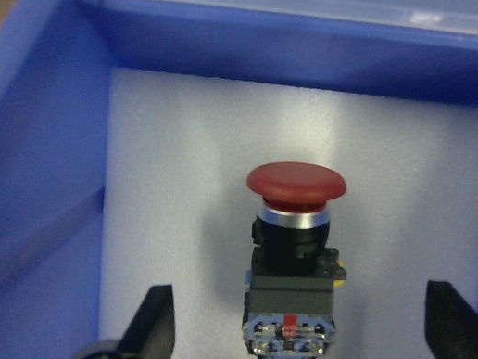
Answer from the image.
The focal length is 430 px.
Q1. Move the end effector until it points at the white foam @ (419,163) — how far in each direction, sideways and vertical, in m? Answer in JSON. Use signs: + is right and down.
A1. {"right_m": 0.056, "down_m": -0.044}

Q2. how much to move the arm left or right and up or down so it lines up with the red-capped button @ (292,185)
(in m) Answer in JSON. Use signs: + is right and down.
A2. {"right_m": -0.002, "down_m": -0.040}

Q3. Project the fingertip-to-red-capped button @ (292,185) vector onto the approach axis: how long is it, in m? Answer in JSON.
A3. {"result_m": 0.006}

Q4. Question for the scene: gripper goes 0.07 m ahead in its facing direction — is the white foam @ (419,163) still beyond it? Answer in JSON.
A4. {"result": false}

